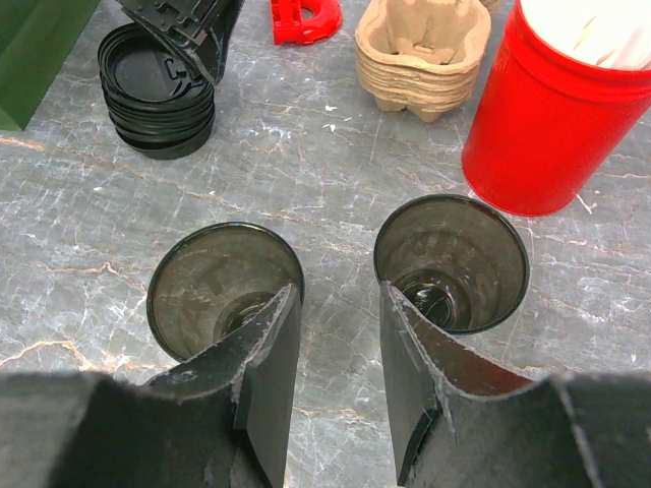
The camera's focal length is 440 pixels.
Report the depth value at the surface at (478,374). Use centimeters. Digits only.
7.4

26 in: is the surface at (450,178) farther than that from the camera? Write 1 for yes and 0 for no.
0

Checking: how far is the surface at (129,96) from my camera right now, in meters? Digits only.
0.366

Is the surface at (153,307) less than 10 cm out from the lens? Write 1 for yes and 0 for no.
0

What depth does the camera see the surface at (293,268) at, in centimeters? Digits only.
26.2

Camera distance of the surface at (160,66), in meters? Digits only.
0.382

